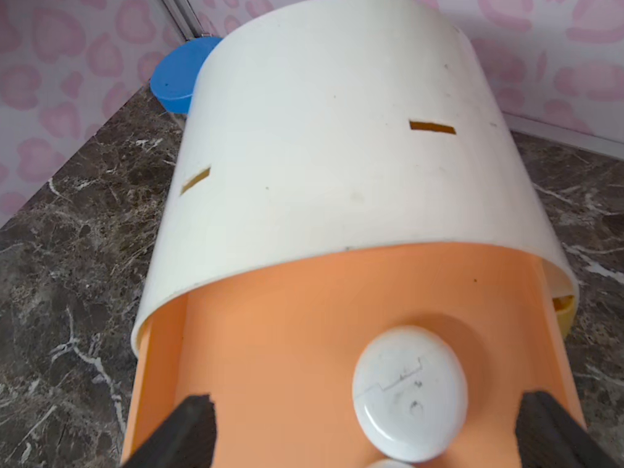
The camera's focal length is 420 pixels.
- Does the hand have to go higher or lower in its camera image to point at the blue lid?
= up
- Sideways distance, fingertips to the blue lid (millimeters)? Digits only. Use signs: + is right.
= -142
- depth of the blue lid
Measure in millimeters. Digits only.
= 311
